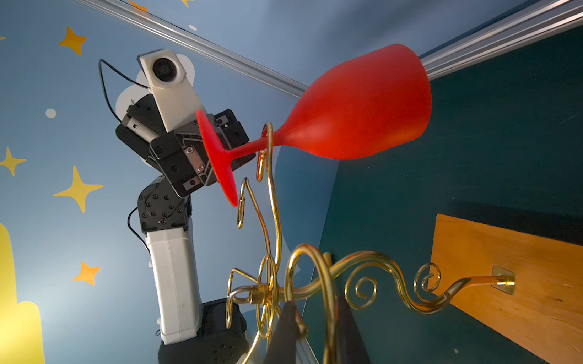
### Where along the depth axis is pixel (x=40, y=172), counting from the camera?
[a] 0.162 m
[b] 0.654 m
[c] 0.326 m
[b] 0.654 m

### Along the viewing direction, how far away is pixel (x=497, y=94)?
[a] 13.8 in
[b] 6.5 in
[a] 13.8 in

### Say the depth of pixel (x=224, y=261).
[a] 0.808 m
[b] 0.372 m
[a] 0.808 m

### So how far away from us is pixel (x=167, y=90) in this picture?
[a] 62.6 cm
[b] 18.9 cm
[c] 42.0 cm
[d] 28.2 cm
[d] 28.2 cm

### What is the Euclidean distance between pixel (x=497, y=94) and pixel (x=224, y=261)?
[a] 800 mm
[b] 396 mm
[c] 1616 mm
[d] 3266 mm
[a] 800 mm

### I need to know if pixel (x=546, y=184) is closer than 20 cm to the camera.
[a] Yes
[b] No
[b] No

